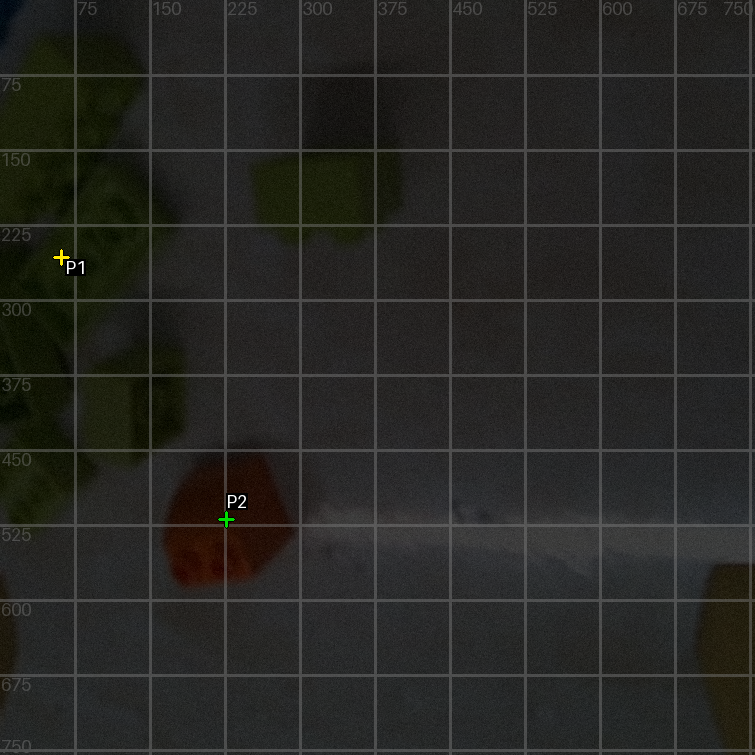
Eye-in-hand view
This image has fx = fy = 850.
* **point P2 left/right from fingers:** 40 mm to the left
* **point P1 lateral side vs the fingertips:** Left
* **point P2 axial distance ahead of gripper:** 145 mm
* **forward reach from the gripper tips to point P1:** 204 mm
